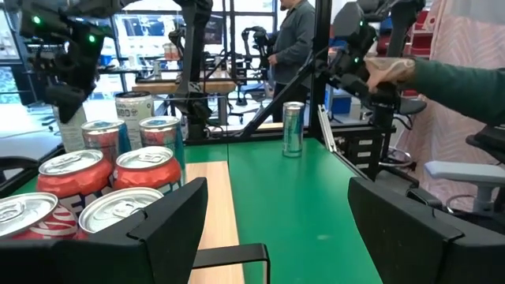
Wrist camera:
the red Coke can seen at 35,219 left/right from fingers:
16 centimetres left
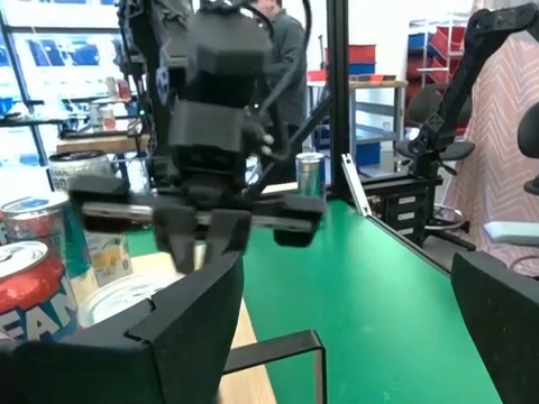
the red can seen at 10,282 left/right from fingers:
20 centimetres left
